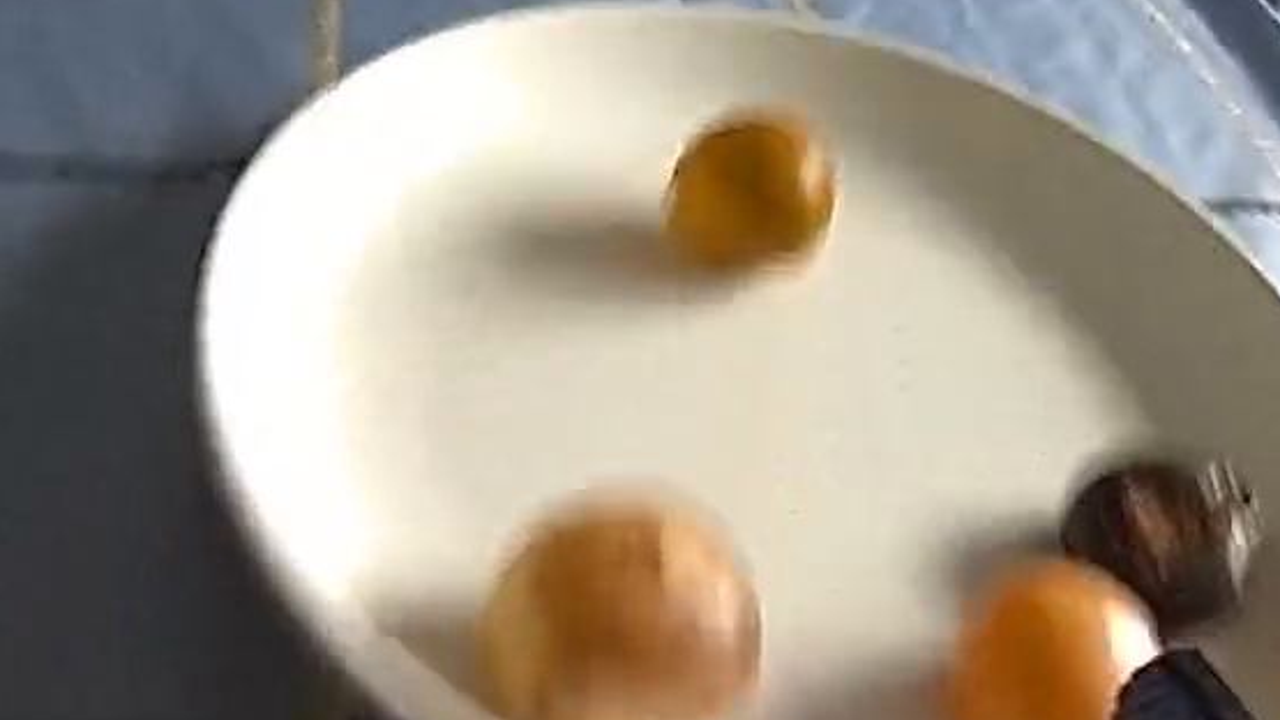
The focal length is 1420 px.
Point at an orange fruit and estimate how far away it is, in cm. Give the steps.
Pixel: (748, 192)
Edges: (665, 190), (836, 190)
Apparent span = 836 - 665 = 171 px
Real span ~ 4.1 cm
Depth = focal length * real span / apparent span = 1420 * 4.1 / 171 = 34.0 cm
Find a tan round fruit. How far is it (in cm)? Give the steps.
Pixel: (621, 626)
Edges: (473, 623), (759, 623)
Apparent span = 759 - 473 = 286 px
Real span ~ 4.7 cm
Depth = focal length * real span / apparent span = 1420 * 4.7 / 286 = 23.3 cm
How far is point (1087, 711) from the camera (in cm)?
22.4
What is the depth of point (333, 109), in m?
0.320
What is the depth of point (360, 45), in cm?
41.4
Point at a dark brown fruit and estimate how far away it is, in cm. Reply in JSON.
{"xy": [1163, 534], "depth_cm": 26.2}
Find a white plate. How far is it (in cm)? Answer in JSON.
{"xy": [460, 234], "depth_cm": 33.1}
